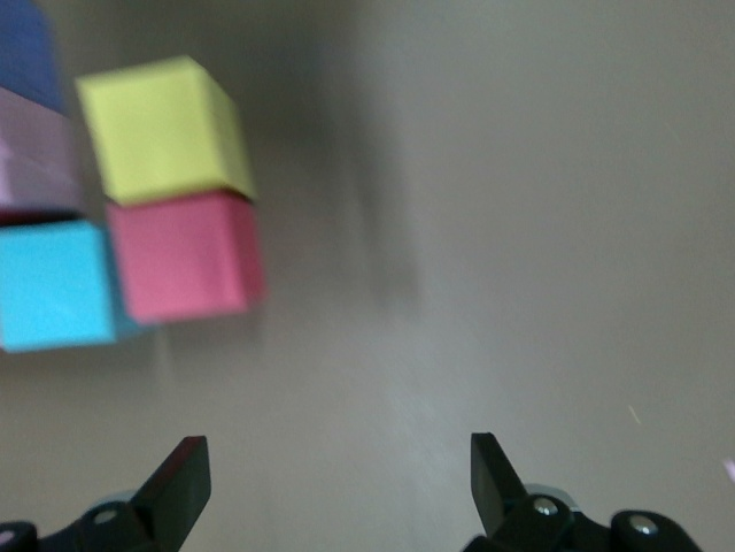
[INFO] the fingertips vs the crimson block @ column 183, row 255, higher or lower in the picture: lower
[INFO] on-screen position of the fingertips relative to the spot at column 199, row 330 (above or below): below
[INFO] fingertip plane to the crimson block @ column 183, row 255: 8 centimeters
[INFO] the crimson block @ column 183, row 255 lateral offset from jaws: left: 9 centimeters
